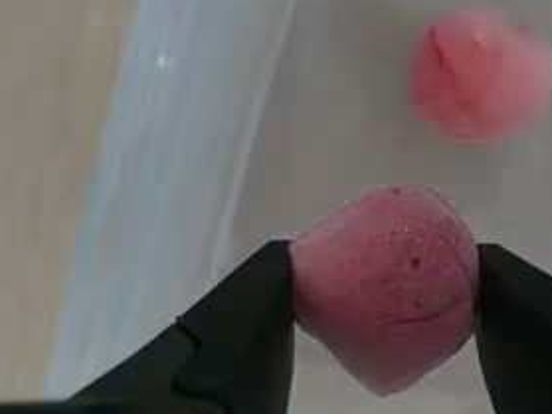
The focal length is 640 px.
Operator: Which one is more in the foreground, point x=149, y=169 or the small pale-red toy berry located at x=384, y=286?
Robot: the small pale-red toy berry located at x=384, y=286
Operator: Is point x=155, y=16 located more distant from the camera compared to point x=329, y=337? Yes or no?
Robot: yes
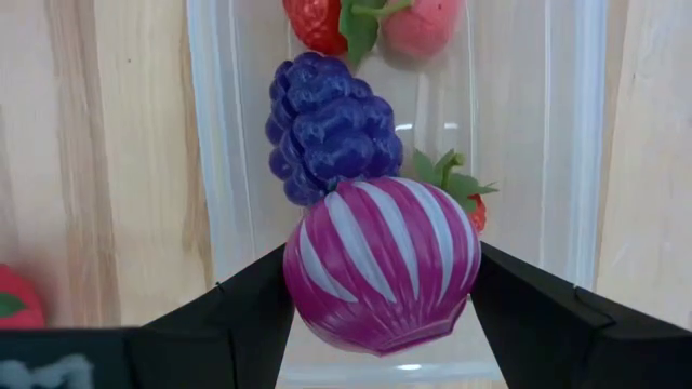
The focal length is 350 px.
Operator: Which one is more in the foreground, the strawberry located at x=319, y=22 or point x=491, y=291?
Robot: point x=491, y=291
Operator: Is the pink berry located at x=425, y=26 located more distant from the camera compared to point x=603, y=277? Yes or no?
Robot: no
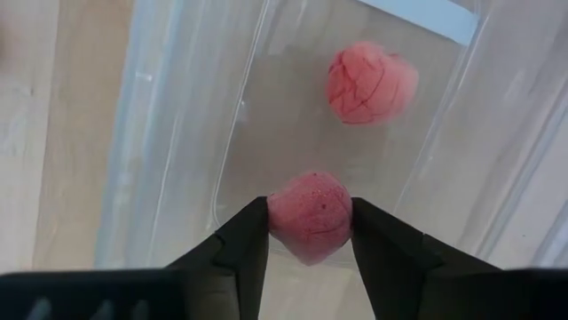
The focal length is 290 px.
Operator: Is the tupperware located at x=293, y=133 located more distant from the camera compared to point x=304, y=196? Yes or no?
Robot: yes
